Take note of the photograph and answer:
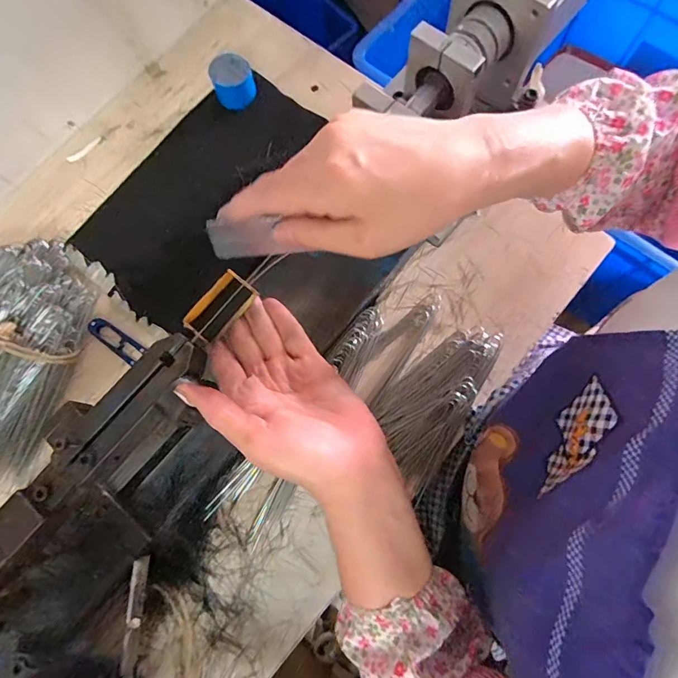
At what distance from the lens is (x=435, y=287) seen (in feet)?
1.519

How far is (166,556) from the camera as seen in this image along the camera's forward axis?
15.62 inches

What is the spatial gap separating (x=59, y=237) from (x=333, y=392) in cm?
42.2

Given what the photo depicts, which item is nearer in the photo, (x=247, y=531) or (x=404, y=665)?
(x=404, y=665)

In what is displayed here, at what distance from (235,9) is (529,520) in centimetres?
68.5

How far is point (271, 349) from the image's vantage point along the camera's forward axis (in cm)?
29.7

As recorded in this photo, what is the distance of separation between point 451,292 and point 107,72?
504mm

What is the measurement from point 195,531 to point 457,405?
0.930 feet

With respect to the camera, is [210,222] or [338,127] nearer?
[338,127]

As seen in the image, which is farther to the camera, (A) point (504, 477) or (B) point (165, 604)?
(B) point (165, 604)

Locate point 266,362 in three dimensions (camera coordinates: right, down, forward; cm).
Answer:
(-5.1, 1.7, 29.4)

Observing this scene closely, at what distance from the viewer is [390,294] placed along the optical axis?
46.2cm

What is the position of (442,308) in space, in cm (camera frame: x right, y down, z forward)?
(11.3, -3.3, 45.7)

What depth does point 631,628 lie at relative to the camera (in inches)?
6.52

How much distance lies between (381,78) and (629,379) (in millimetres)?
597

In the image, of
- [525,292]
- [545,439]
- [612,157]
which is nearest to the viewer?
[612,157]

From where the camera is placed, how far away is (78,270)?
0.481m

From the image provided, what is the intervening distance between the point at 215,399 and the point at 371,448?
0.102 metres

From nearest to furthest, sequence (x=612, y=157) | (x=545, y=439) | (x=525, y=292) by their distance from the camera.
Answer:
(x=612, y=157) → (x=545, y=439) → (x=525, y=292)

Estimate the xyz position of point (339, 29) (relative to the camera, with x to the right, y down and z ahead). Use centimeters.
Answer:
(0.1, -85.4, 115.6)

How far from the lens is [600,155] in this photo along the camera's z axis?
246 mm

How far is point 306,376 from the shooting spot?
28.9 cm

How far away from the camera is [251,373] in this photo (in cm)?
29.0
